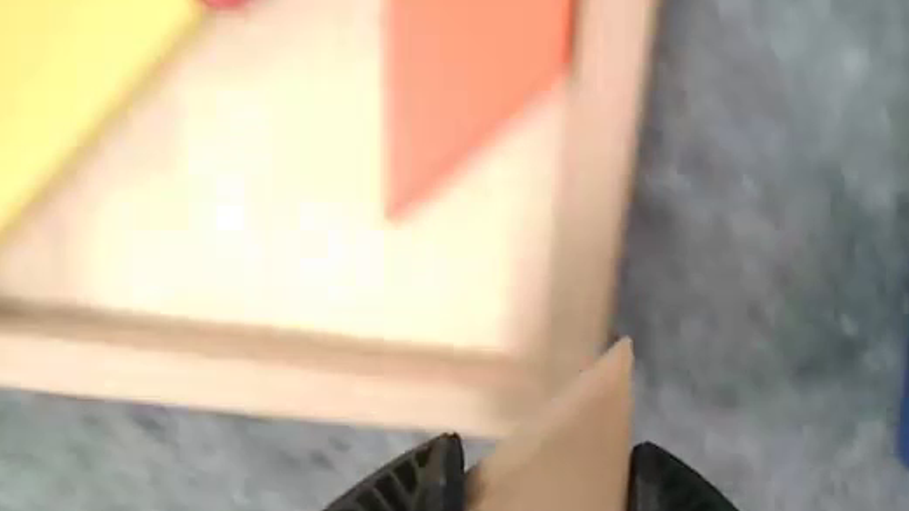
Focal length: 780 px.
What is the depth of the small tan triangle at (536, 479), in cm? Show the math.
Actual size ~ 2.5 cm
Endpoints: (470, 476), (626, 484)
Apparent size = sqrt((626 - 470)**2 + (484 - 476)**2) = 156 px
Distance = focal length * actual size / apparent size = 780 * 2.5 / 156 = 12.5 cm
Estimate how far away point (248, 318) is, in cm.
13.5
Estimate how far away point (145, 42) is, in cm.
11.3
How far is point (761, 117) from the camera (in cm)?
12.0
